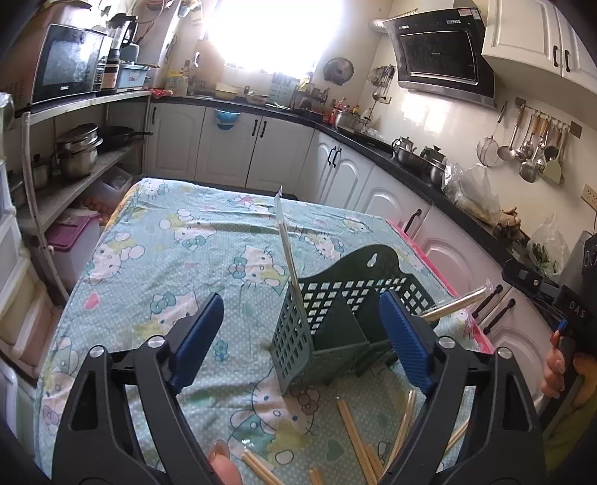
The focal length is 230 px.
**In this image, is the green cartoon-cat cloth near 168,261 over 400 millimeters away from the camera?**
nope

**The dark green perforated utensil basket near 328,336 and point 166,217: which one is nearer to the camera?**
the dark green perforated utensil basket near 328,336

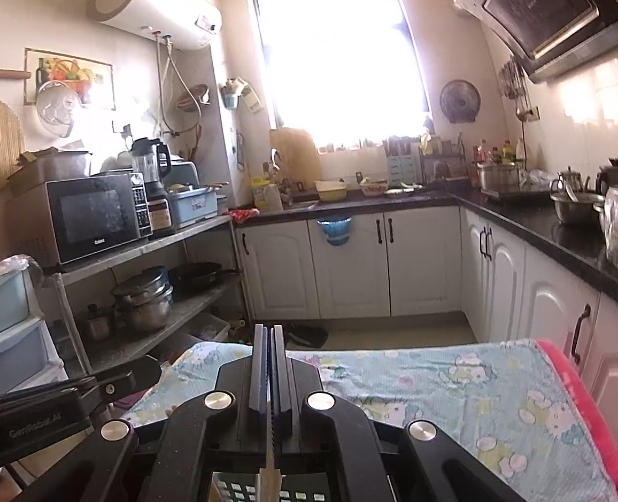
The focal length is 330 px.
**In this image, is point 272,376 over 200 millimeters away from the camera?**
nope

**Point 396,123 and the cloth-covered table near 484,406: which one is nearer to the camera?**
the cloth-covered table near 484,406

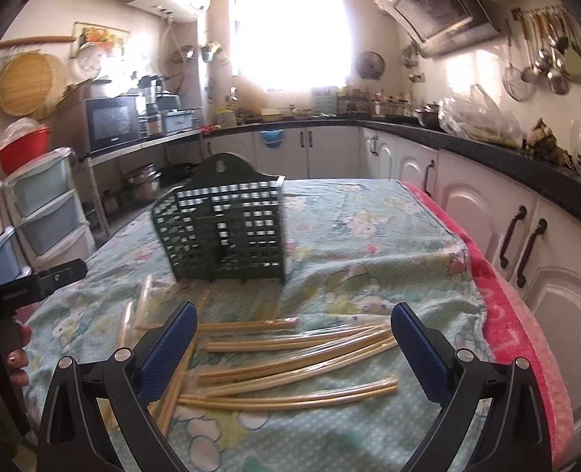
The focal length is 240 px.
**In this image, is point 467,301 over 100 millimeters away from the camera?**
yep

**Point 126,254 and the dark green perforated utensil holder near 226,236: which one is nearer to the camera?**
the dark green perforated utensil holder near 226,236

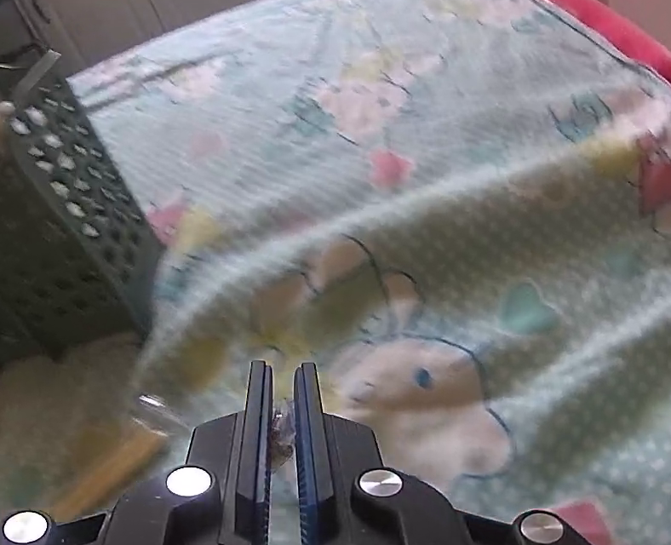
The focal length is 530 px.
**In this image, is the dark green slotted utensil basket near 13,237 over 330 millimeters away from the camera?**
nope

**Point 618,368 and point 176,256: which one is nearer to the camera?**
point 618,368

